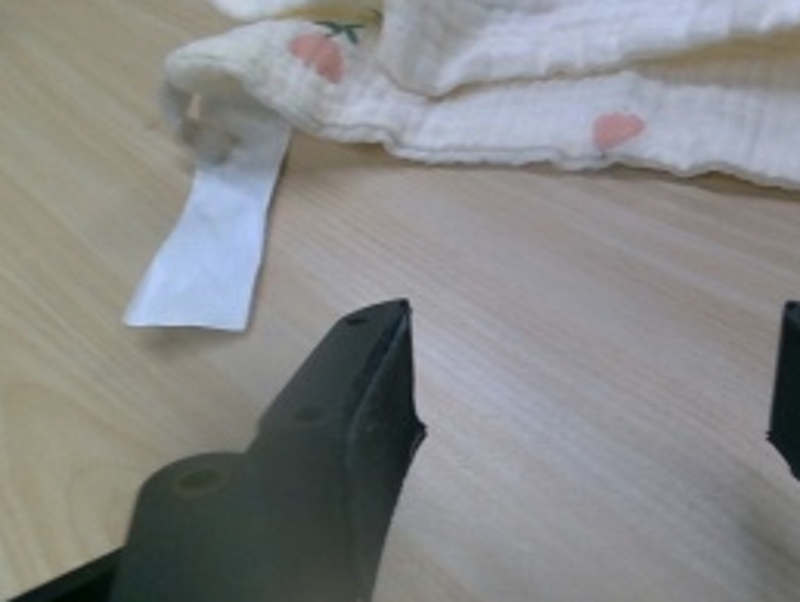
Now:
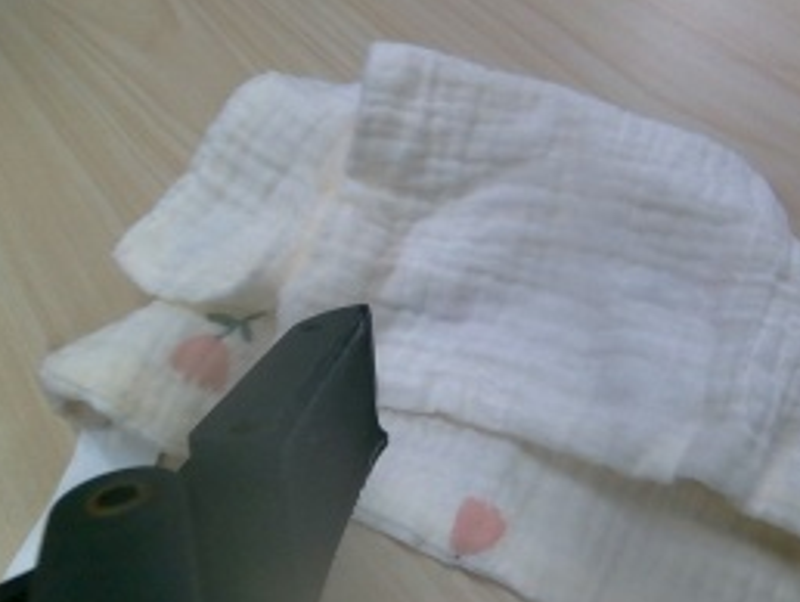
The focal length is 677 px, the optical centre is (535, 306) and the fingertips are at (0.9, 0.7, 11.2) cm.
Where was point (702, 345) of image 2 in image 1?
out of view
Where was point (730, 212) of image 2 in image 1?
out of view
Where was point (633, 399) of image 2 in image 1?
out of view
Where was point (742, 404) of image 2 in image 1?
out of view
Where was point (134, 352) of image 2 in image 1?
[255, 37]
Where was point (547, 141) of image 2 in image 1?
out of view
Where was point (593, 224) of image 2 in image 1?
out of view
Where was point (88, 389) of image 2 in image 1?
[219, 57]
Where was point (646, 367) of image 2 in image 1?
out of view
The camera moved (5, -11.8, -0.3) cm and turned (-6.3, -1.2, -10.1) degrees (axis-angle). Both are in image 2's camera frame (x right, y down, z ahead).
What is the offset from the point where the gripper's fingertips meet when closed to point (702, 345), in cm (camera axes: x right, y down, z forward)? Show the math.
Same point in image 1: out of view, so can't triangulate
Depth by eye ≈ 17.9 cm
Right of the camera = (x - centre x) × depth / focal length = (702 - 535) × 17.9 / 677 = 4.4 cm
Down from the camera = (y - centre y) × depth / focal length = (345 - 306) × 17.9 / 677 = 1.0 cm
From the fingertips = (right, down, depth) - fingertips = (4.4, 1.0, 17.9) - (0.9, 0.7, 11.2) = (3.5, 0.3, 6.7) cm
Would closing now pinch that exact spot? no
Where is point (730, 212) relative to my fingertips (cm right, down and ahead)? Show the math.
Same point in image 1: out of view, so can't triangulate
Depth by eye ≈ 18.9 cm
Right of the camera = (x - centre x) × depth / focal length = (730 - 535) × 18.9 / 677 = 5.4 cm
Down from the camera = (y - centre y) × depth / focal length = (212 - 306) × 18.9 / 677 = -2.6 cm
From the fingertips = (right, down, depth) - fingertips = (5.4, -2.6, 18.9) - (0.9, 0.7, 11.2) = (4.5, -3.3, 7.7) cm
Would closing now pinch that exact spot? no
